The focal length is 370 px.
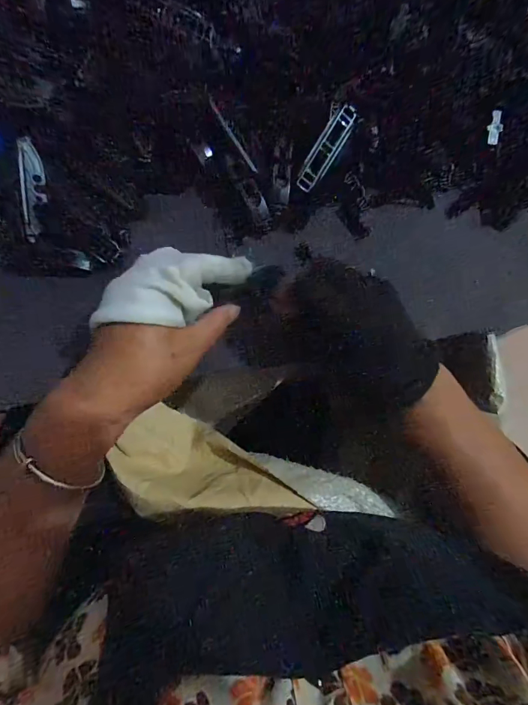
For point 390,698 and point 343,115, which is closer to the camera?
point 390,698

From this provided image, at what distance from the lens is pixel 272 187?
31.2cm

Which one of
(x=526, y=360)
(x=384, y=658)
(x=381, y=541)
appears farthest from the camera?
(x=526, y=360)

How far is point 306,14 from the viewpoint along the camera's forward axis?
325mm

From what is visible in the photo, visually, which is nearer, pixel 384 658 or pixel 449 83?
pixel 384 658

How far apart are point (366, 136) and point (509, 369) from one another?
27.7 cm

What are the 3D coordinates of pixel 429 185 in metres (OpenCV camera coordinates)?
(0.148, -0.149, 0.328)

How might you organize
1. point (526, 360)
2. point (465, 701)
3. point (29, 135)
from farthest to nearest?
point (526, 360) → point (29, 135) → point (465, 701)

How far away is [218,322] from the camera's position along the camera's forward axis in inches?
10.29

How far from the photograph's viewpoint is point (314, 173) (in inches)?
12.11

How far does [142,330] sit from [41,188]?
190 millimetres

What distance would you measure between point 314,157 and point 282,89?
7.6 cm

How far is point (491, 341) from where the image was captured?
13.11 inches

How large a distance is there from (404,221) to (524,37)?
18.1 centimetres

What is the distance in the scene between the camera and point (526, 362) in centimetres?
36.9

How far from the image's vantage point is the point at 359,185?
1.040 feet

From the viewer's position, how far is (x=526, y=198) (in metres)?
0.326

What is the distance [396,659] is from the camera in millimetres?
201

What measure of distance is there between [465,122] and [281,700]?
16.82 inches

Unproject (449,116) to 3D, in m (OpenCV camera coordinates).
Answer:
(0.161, -0.205, 0.317)

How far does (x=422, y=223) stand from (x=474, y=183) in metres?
0.055

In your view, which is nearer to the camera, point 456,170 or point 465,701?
point 465,701

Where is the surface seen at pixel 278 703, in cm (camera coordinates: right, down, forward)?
(0.7, 17.3, 18.1)
